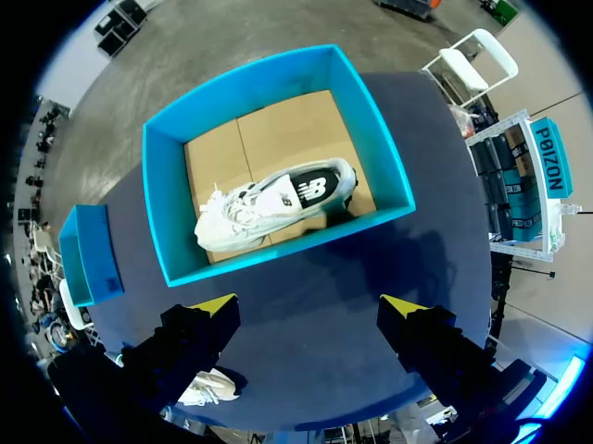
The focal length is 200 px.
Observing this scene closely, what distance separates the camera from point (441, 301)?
0.36m

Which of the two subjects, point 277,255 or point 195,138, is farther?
point 195,138

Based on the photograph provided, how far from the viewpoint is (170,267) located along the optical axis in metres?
0.24

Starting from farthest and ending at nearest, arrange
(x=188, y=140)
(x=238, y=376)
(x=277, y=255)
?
1. (x=238, y=376)
2. (x=188, y=140)
3. (x=277, y=255)

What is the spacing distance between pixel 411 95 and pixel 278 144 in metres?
0.35

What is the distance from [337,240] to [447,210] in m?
0.27

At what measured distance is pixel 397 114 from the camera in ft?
1.16

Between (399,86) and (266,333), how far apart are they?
2.170 feet

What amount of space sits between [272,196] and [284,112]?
0.22 meters

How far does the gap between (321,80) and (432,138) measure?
27.8cm

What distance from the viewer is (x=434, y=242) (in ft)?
1.18

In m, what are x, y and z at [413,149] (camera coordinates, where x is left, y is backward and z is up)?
(-0.225, -0.355, 0.169)

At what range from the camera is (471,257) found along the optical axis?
1.174ft

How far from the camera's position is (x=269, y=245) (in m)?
0.36

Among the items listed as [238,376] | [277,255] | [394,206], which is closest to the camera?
[277,255]

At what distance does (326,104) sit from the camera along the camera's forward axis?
1.151 feet

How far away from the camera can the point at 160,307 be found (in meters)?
0.38

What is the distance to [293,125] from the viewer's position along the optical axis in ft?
1.16

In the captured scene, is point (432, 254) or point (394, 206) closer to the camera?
point (394, 206)

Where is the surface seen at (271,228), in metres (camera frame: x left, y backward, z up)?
(0.055, -0.277, -0.001)

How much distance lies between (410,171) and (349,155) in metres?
0.14

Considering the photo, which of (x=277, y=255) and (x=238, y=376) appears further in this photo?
(x=238, y=376)

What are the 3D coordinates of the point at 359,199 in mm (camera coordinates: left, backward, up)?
(-94, -359, 53)
